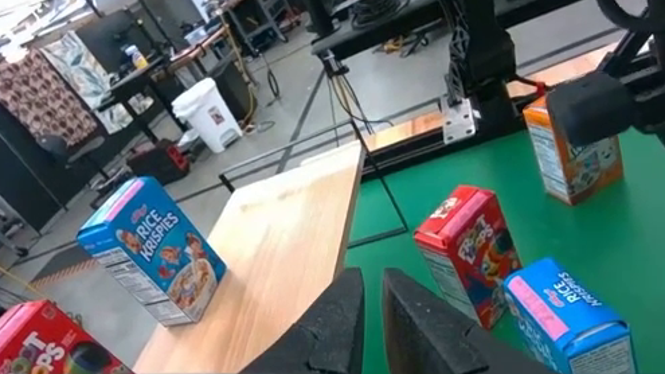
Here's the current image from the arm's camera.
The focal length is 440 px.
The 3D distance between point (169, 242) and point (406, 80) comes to three hundred thirty-four centimetres.
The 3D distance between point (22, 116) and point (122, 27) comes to one hundred seventy centimetres.
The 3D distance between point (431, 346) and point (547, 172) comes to fifty centimetres.
